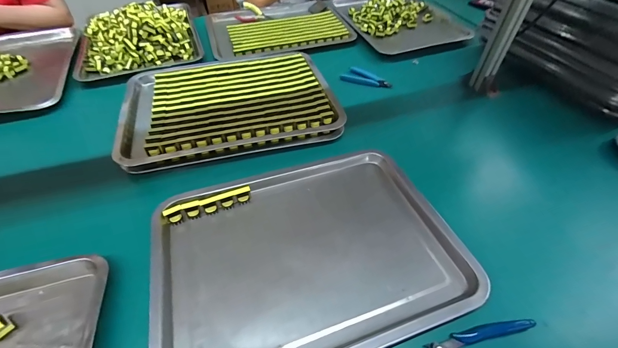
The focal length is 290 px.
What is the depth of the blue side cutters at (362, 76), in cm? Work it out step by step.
Edge pixels: (341, 74), (391, 86)
True size ~ 12.1 cm
Size in the image = sqrt((391 - 341)**2 + (86 - 74)**2) = 51 px
Distance from the camera = focal length * true size / size in the image = 290 * 12.1 / 51 = 68.8 cm
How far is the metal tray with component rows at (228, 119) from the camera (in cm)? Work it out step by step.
Edge pixels: (112, 148), (343, 109)
True size ~ 46.4 cm
Size in the image = sqrt((343 - 112)**2 + (148 - 109)**2) = 234 px
Distance from the camera = focal length * true size / size in the image = 290 * 46.4 / 234 = 57.5 cm
